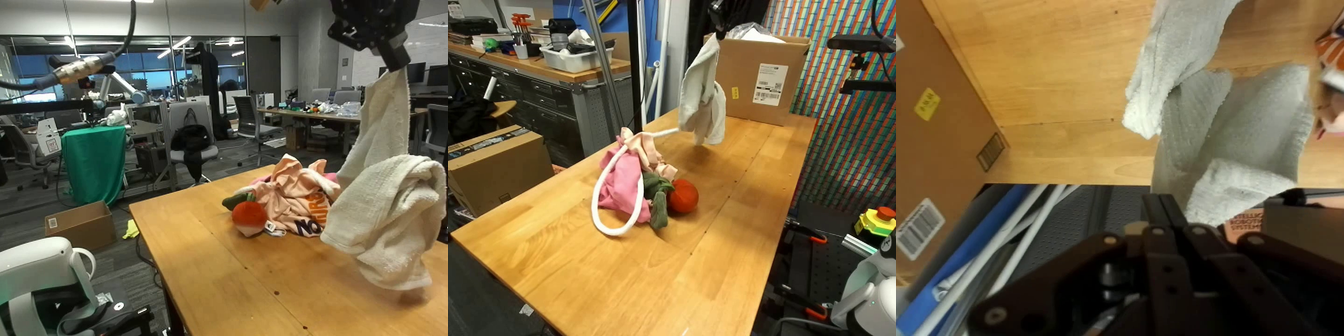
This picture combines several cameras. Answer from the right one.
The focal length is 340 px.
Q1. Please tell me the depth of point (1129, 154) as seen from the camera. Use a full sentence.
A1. As far as I can tell, point (1129, 154) is 0.619 m from the camera.

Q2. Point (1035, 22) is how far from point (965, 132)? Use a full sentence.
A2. Taking depth into account, point (965, 132) and point (1035, 22) are 0.218 m apart.

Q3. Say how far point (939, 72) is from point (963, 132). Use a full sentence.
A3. The 3D distance between point (939, 72) and point (963, 132) comes to 0.100 m.

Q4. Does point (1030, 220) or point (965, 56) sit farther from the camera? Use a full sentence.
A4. Between point (1030, 220) and point (965, 56), the one lying at greater depth is point (1030, 220).

